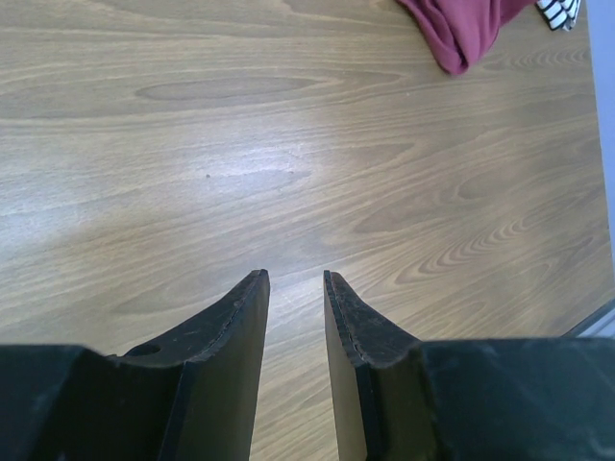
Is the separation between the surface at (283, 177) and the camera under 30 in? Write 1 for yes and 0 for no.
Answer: 1
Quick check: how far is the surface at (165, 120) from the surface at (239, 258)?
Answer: Around 4.8 in.
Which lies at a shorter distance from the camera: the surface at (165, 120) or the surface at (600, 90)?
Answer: The surface at (165, 120) sits closer.
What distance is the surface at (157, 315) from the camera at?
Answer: 11.0 in, roughly.
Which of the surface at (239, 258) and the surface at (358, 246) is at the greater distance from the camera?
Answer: The surface at (358, 246), I'd say.
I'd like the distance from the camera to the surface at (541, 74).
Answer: Depth: 20.8 in.
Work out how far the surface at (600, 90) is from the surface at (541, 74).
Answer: Somewhere around 6.6 in.
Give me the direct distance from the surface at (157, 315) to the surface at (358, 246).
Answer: 7.6 in
